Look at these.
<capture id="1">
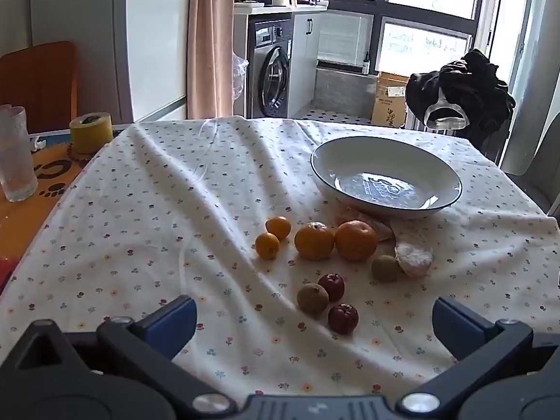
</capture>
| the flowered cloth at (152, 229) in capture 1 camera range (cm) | 37 |
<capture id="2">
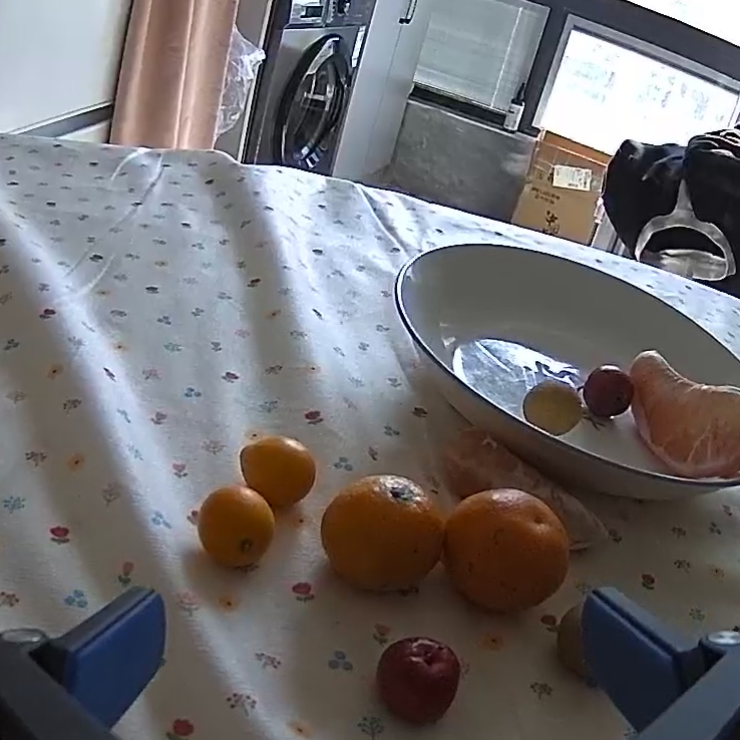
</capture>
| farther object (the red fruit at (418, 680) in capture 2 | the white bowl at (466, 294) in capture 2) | white bowl |
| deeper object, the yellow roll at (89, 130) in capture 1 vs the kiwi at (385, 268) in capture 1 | yellow roll |
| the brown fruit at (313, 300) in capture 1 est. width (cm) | 3 |
